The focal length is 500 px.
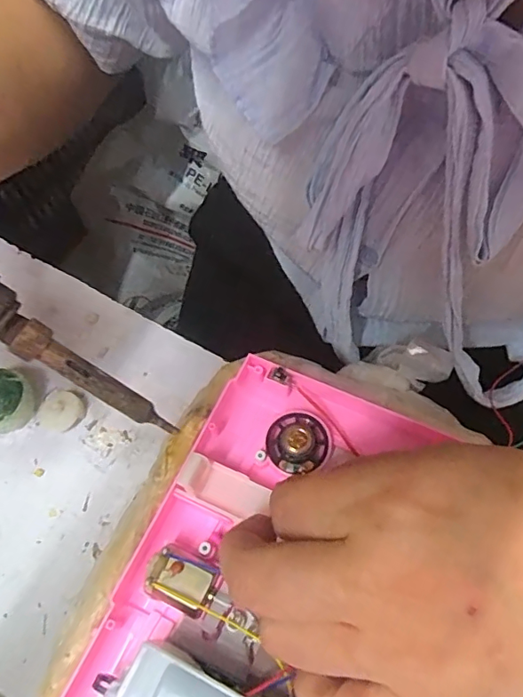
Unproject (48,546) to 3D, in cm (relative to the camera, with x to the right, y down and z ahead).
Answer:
(-10.4, 9.7, 24.6)

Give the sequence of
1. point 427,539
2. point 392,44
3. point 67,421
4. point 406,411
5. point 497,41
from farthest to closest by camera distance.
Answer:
1. point 67,421
2. point 406,411
3. point 392,44
4. point 497,41
5. point 427,539

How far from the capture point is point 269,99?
20.7cm

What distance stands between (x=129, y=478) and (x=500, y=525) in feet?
0.61

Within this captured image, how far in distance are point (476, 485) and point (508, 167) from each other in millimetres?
125

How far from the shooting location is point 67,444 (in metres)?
0.27

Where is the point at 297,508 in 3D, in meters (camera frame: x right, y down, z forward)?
(0.012, 0.053, 0.164)

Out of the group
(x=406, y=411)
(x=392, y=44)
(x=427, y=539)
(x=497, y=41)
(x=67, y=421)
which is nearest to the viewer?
(x=427, y=539)

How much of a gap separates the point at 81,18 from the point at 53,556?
0.27 m

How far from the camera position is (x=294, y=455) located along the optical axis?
0.735 ft

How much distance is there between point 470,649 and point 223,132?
230mm

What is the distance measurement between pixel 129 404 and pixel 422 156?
0.15m

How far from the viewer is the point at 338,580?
140 mm

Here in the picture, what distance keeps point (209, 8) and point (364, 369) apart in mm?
173

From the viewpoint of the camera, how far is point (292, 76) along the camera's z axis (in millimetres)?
201

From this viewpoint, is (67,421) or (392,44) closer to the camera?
(392,44)

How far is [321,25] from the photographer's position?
189 millimetres

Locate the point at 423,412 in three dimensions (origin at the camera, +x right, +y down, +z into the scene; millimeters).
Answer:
(78, 30, 236)

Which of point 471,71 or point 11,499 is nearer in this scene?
point 471,71

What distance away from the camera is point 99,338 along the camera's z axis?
0.30m

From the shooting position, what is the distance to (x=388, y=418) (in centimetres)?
24.0

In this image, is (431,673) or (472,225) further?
(472,225)

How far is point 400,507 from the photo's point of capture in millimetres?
140
